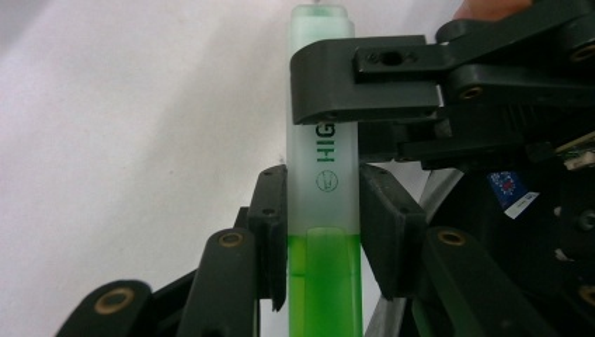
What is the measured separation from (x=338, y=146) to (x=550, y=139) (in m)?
0.09

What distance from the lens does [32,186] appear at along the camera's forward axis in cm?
15.3

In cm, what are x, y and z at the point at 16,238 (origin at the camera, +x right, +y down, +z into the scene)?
(-13.8, 3.4, 14.8)

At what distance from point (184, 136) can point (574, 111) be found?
0.565 feet

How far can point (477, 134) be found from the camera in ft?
0.38

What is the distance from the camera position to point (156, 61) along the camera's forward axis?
177 mm

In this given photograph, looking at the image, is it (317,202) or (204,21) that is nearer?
(317,202)

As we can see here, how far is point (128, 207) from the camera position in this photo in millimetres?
162

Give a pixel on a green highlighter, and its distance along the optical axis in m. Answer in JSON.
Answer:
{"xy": [324, 157], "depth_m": 0.087}

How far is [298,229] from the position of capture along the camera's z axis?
3.42 inches

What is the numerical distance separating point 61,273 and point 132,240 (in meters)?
0.04

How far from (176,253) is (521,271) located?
321mm

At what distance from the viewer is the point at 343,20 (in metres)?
0.09

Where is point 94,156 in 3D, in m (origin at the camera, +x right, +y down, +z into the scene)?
(-0.108, -0.007, 0.162)

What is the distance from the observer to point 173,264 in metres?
0.16

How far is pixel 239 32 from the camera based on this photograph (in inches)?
7.53

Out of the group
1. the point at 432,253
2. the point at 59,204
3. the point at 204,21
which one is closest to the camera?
the point at 432,253

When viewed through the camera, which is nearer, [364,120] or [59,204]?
[364,120]
